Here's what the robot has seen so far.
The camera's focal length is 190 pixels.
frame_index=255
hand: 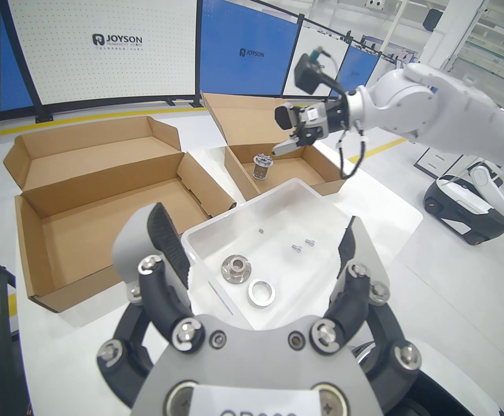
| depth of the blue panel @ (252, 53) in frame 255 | 183 centimeters. |
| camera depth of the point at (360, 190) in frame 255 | 64 centimeters. |
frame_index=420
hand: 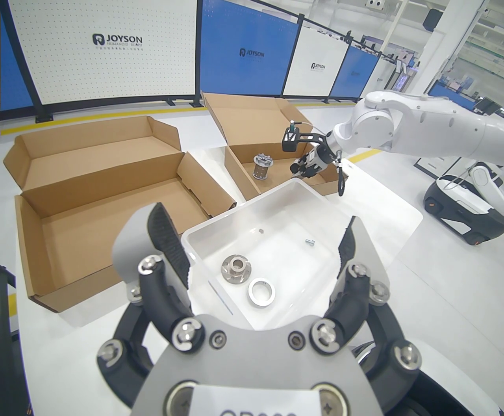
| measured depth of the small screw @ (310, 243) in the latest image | 44 centimeters. |
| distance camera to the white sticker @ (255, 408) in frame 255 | 5 centimeters. |
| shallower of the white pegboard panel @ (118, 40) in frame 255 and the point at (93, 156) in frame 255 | The point at (93, 156) in frame 255. |
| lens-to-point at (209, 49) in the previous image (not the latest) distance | 162 centimeters. |
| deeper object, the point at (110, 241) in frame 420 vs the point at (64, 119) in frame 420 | The point at (64, 119) in frame 420. |
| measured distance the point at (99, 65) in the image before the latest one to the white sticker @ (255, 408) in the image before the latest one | 205 centimeters. |
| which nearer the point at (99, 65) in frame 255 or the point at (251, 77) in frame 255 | The point at (99, 65) in frame 255. |
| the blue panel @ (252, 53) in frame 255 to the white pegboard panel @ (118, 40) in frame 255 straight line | 119 centimeters. |
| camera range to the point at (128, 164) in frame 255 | 40 centimeters. |
